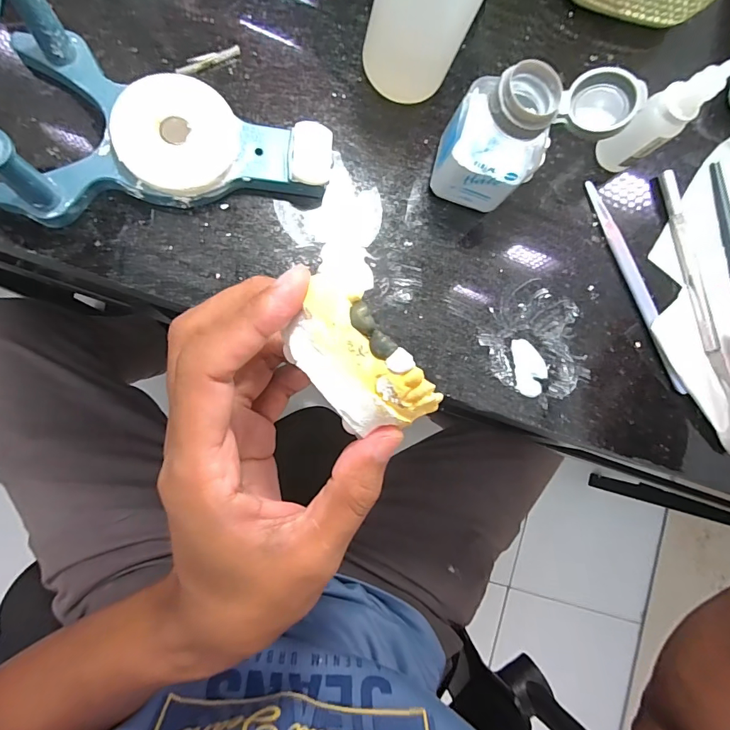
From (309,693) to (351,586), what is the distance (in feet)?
0.358

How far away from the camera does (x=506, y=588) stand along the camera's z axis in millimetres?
1006

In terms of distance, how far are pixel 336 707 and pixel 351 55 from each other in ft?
1.364

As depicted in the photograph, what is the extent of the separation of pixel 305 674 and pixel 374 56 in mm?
403

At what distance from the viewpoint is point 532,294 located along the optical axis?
24.4cm

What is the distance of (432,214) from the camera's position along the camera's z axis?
23.6cm

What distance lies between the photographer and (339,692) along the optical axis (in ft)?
0.981

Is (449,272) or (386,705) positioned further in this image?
(386,705)

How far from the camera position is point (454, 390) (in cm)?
23.1

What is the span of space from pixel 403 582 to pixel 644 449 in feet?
1.015

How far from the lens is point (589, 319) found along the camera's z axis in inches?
9.83

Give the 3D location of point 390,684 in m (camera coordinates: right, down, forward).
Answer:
(0.019, 0.234, 0.307)

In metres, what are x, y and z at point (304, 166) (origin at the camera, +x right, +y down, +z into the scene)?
(-0.031, -0.100, 0.210)

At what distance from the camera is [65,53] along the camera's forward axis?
0.191 m

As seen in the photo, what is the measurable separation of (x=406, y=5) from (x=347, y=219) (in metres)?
0.097

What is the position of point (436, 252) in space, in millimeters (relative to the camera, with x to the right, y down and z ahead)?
(40, -63, 235)

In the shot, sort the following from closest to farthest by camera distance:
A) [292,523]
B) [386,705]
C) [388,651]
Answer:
[292,523], [386,705], [388,651]

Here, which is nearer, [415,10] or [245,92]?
[415,10]

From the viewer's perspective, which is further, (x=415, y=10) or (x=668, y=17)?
(x=668, y=17)

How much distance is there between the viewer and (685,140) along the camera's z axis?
27.1 cm

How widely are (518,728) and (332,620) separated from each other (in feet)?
0.782

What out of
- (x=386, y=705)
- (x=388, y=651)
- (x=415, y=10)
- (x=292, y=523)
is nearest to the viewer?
(x=292, y=523)

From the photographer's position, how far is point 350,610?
381 millimetres
